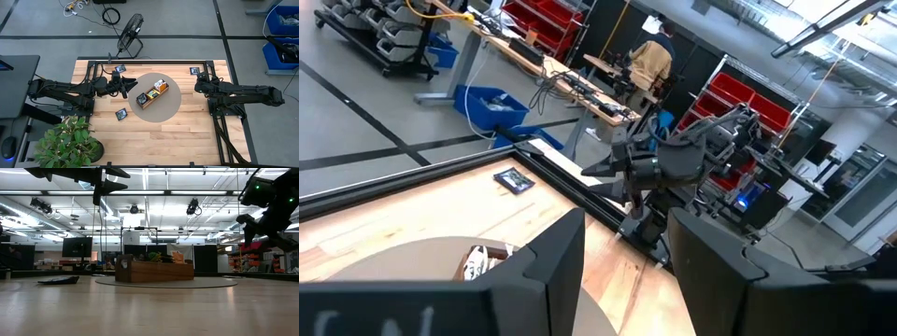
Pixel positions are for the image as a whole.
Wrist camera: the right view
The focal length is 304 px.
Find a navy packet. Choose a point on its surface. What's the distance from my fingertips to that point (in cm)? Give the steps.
Where the fingertips would meet: pixel (628, 223), depth ≈ 11.0 cm
Navy packet: pixel (514, 180), depth ≈ 63.4 cm
Ahead = object depth - fingertip depth = 63.4 - 11.0 = 52.4 cm
Right of the fingertips ≈ -19.0 cm
Down from the fingertips ≈ 0.0 cm
Straight-line distance = √(ahead² + right² + down²) = √(52.4² + (-19.0)² + 0.0²) = 55.7 cm
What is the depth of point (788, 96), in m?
3.713
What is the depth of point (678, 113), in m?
4.082
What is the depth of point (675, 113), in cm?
409.3
